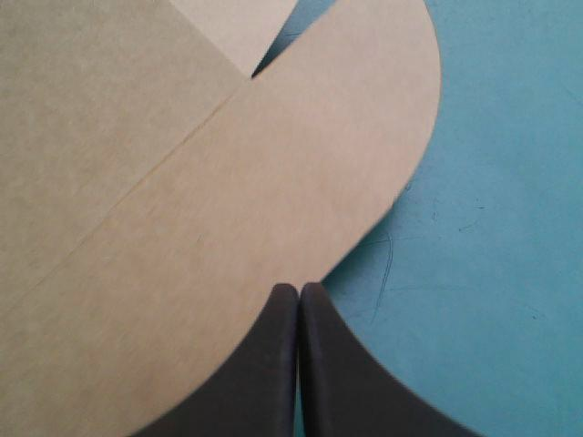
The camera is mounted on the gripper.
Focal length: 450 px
> Now find how far the spot at <249, 356> is from the spot at <399, 280>. (Unit: cm)
17.7
> Now find how far the spot at <462, 142> is from the spot at <522, 360>. (Unit: cm)
12.8
> Now find how far the spot at <578, 134> is from the spot at <477, 206>. (Unit: cm)
8.5
